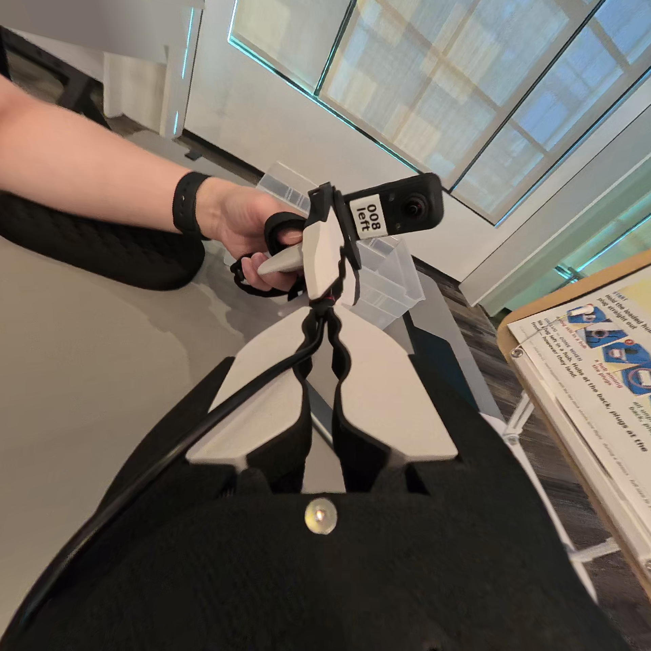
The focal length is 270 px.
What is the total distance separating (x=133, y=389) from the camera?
0.750 feet

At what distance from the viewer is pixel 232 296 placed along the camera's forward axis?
0.36 meters

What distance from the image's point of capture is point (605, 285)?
0.31 meters

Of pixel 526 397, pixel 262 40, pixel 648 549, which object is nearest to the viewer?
pixel 648 549

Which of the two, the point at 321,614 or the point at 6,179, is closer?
the point at 321,614

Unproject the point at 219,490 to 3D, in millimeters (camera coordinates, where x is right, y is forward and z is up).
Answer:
(-22, 58, -35)

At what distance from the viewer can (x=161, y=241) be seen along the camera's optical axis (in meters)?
0.33

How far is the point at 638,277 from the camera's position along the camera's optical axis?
0.970 feet

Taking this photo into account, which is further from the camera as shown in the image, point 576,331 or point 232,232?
point 576,331

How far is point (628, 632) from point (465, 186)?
3.16m

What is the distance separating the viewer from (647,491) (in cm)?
21.1

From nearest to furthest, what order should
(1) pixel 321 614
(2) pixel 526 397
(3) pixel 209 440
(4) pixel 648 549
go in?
(1) pixel 321 614
(3) pixel 209 440
(4) pixel 648 549
(2) pixel 526 397

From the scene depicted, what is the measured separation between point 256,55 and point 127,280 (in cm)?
268.0

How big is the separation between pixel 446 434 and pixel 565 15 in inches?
134.42

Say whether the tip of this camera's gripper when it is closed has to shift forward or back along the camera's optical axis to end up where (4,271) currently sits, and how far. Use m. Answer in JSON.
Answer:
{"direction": "forward", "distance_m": 0.094}

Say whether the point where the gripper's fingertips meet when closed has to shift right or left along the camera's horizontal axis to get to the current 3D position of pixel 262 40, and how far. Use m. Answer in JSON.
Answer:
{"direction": "left", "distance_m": 0.463}

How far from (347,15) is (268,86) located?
0.72m

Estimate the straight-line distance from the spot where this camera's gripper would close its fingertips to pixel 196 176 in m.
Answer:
0.23

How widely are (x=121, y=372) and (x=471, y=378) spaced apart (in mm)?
541

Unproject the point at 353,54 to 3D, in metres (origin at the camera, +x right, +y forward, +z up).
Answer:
(0.213, 2.076, 2.060)

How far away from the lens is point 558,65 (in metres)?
2.16

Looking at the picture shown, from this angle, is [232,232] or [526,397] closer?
[232,232]

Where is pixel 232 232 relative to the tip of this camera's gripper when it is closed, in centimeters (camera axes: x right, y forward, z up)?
(-9.0, 12.1, 8.4)

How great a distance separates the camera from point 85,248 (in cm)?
27.3

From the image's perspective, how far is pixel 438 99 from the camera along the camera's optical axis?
2.28 metres

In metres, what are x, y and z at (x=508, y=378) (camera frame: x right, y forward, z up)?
(1.605, 2.392, -0.465)

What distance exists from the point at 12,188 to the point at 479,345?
9.513 ft
